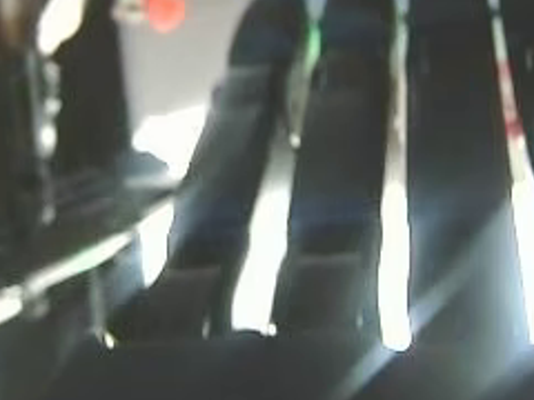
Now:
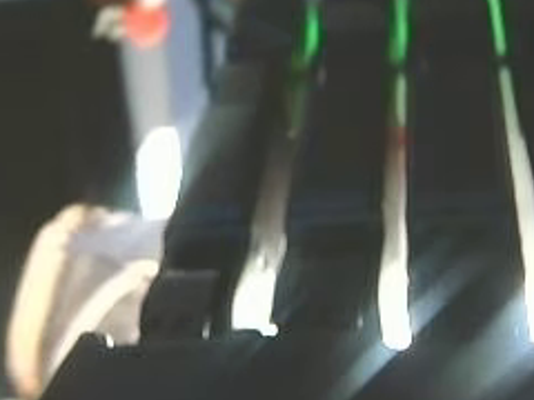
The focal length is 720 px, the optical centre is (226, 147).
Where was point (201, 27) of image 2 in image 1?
out of view
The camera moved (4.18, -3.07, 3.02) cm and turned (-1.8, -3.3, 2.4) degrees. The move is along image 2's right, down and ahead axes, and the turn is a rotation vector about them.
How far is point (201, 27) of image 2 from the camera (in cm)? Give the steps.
In image 1: out of view, so can't triangulate
Estimated depth ≈ 20.5 cm
